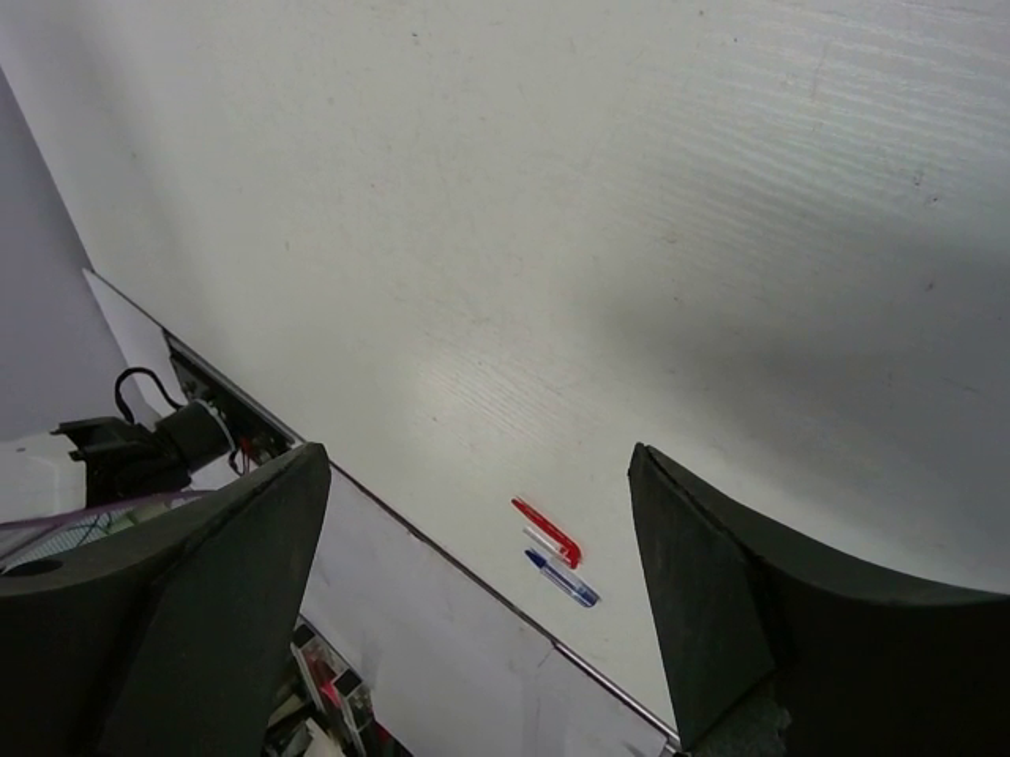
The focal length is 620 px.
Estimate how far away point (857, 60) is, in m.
0.151
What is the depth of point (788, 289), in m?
0.191
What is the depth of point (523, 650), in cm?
45.2
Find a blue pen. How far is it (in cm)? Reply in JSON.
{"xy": [562, 576], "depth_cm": 36.5}
